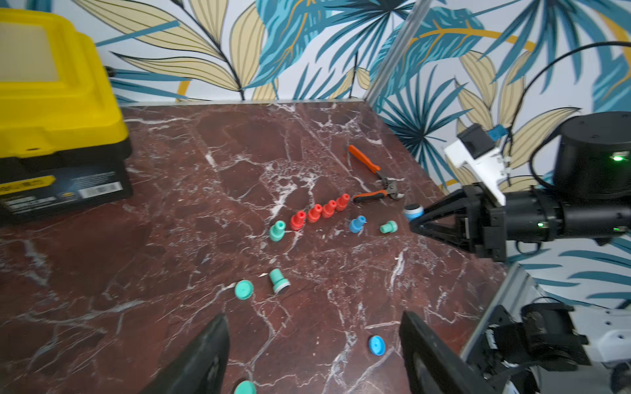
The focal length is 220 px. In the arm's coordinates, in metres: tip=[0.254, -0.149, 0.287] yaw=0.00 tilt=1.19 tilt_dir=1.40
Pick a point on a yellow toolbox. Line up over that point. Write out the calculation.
Yellow toolbox: pixel (64, 137)
Spot straight below the gripper: (233, 367)
Error right in the picture ≈ -0.224 m
Error up in the picture ≈ 0.166 m
Picture right, in the arm's axes = (cos(yaw), sin(yaw)) = (cos(0.00), sin(0.00)) = (1.000, 0.000)
Picture up, in the arm's axes = (-sin(yaw), cos(yaw)) = (0.000, 1.000)
Move = error right · picture right + error up · picture up = -0.224 · (1.000, 0.000) + 0.166 · (0.000, 1.000) = (-0.224, 0.166) m
Target = tip + move = (0.254, -0.149) + (-0.224, 0.166) = (0.030, 0.017) m
Distance to move = √((-0.224)² + 0.166²) = 0.279 m
Lined up already (within 0.02 m)? 0.279 ≥ 0.02, so no
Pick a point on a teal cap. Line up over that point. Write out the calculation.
Teal cap: pixel (244, 289)
Spot straight below the gripper: (233, 367)
Error right in the picture ≈ -0.006 m (measured parallel to the ground, though from here the point appears right of the landing spot)
Error up in the picture ≈ 0.093 m
Picture right, in the arm's axes = (cos(yaw), sin(yaw)) = (cos(0.00), sin(0.00)) = (1.000, 0.000)
Picture up, in the arm's axes = (-sin(yaw), cos(yaw)) = (0.000, 1.000)
Move = error right · picture right + error up · picture up = -0.006 · (1.000, 0.000) + 0.093 · (0.000, 1.000) = (-0.006, 0.093) m
Target = tip + move = (0.254, -0.149) + (-0.006, 0.093) = (0.248, -0.056) m
Distance to move = √((-0.006)² + 0.093²) = 0.093 m
Lined up already (within 0.02 m)? 0.093 ≥ 0.02, so no
